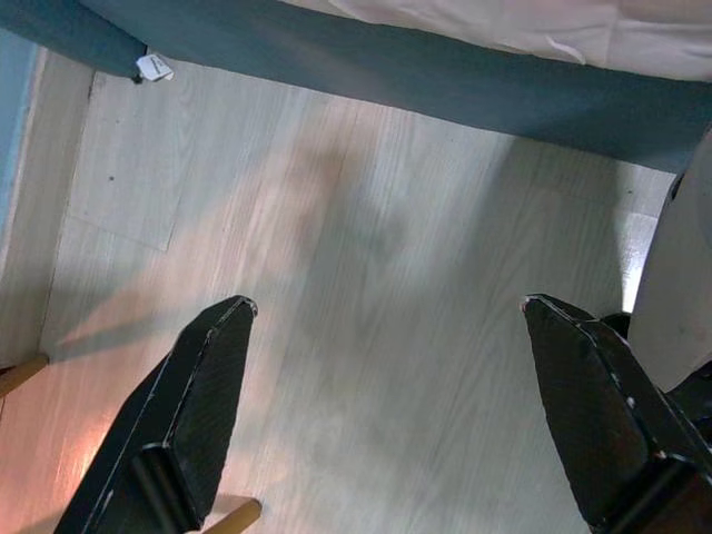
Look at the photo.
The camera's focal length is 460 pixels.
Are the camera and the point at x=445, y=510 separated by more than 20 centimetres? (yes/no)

Yes

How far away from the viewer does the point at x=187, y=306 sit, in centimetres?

57 centimetres

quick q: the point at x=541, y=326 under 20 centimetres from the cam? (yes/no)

Yes

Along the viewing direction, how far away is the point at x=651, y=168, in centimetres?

45 centimetres

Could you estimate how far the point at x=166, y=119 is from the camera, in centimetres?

58 centimetres

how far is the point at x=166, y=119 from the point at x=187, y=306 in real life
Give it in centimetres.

24 centimetres

